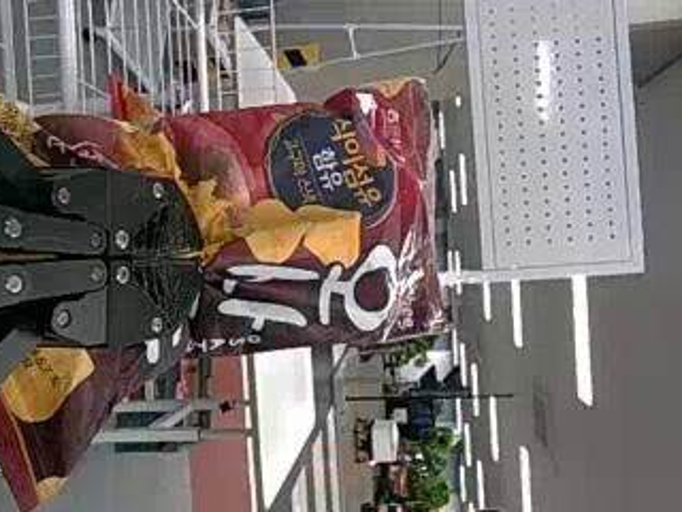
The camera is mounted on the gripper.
What is the distance between the camera and the surface at (241, 197)? Report lengths in cm. -> The depth is 21.1cm.
Tell me how far into the scene the surface at (329, 154) sits, measured from the camera. Report lengths in cm. -> Roughly 22.1cm from the viewpoint.
If I drew a straight line from the surface at (286, 193) to the surface at (235, 248), how long would it be? Report lengths in cm. -> Around 3.6cm, point to point.
What depth does the camera see the surface at (286, 193) at? Report lengths in cm. -> It's about 21.5cm away.
